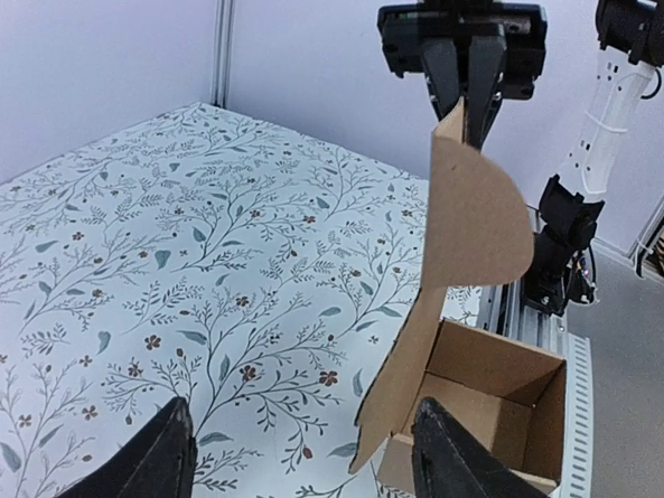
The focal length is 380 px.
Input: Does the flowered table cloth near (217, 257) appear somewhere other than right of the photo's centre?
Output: Yes
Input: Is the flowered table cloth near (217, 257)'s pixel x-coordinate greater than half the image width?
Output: No
